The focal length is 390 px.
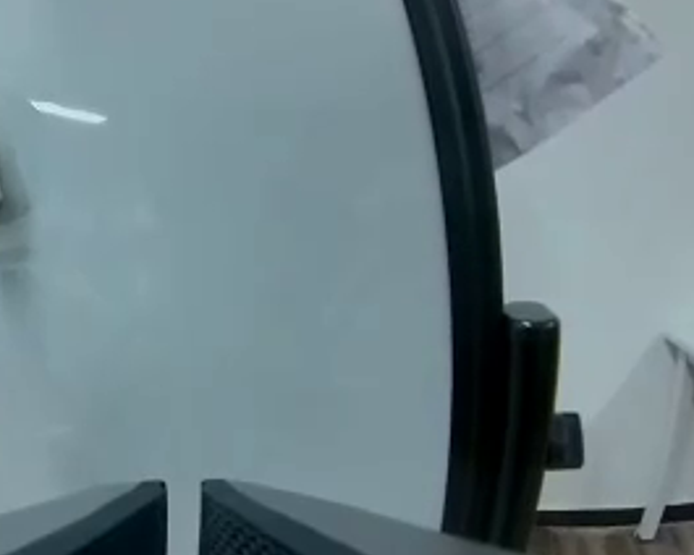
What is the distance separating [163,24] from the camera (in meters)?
0.18

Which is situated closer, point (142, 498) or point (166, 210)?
point (142, 498)

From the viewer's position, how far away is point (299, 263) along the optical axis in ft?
0.61

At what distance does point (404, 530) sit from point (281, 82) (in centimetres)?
17.5

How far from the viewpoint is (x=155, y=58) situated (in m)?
0.18

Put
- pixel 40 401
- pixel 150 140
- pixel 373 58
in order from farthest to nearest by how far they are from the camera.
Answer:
1. pixel 40 401
2. pixel 150 140
3. pixel 373 58

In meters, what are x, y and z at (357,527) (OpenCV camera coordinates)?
(0.006, 0.055, 0.083)

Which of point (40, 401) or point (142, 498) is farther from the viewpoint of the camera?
point (40, 401)

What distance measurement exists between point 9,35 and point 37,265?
18.4 cm

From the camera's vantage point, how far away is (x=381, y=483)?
195mm

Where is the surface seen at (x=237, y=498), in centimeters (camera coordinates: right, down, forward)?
(-2.3, 5.5, 8.7)

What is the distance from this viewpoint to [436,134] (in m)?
0.17

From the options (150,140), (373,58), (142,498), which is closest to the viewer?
(142,498)

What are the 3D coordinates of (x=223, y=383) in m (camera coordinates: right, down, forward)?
(-0.063, 0.058, 0.203)

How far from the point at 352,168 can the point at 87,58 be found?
17.5cm

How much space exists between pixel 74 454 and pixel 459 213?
0.31m

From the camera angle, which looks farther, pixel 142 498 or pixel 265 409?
pixel 265 409

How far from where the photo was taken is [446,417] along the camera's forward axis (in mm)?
184

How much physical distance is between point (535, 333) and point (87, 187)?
0.796 feet

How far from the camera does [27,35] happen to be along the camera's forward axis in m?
0.19

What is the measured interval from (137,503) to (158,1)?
235 mm

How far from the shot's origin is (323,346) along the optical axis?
19.0cm

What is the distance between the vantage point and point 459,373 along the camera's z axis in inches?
6.96
